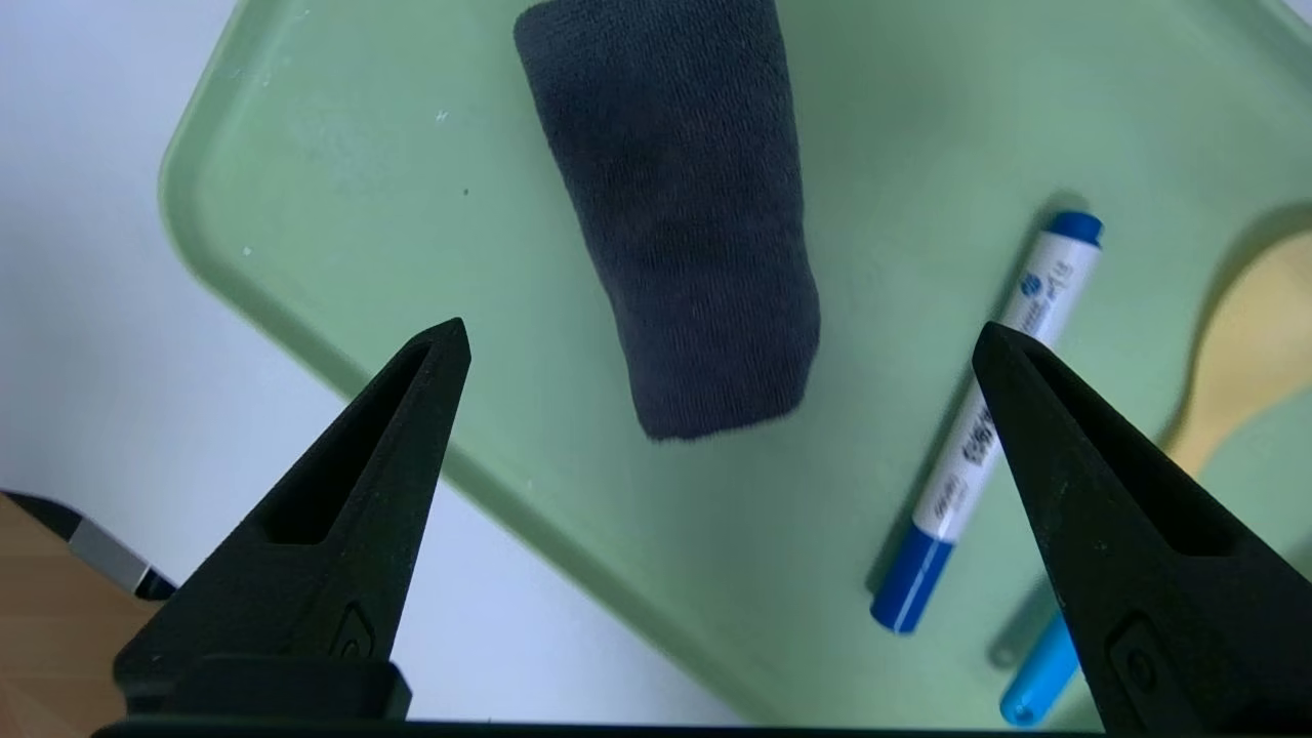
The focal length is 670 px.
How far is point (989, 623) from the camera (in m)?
0.236
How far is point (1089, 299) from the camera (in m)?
0.204
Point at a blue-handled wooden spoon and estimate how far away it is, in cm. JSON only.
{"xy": [1240, 347], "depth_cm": 19.4}
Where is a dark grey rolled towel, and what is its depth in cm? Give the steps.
Position in the image: (677, 205)
Edges: (580, 229), (801, 176)
Span in pixels = √((801 - 580)² + (229 - 176)²) = 227 px
Real span ≈ 6.2 cm
Depth = focal length · real span / span in pixels = 670 · 6.2 / 227 = 18.3 cm
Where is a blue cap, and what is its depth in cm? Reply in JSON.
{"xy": [913, 581], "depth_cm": 22.1}
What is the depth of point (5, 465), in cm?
29.0
